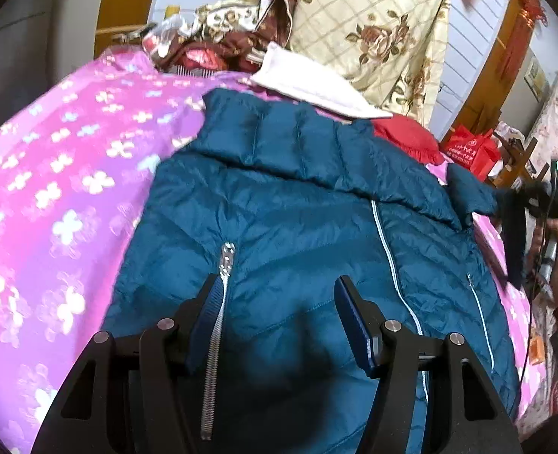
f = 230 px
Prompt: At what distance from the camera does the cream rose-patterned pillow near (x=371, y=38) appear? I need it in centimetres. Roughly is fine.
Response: 66

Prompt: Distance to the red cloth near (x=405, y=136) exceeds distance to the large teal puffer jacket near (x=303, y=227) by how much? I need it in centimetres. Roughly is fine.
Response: 36

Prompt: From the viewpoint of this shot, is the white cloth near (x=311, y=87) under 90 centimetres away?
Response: yes

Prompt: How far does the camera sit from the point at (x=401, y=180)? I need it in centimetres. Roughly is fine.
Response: 34

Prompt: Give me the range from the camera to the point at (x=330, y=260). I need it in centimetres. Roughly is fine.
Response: 20

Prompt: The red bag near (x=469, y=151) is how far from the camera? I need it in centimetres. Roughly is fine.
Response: 94

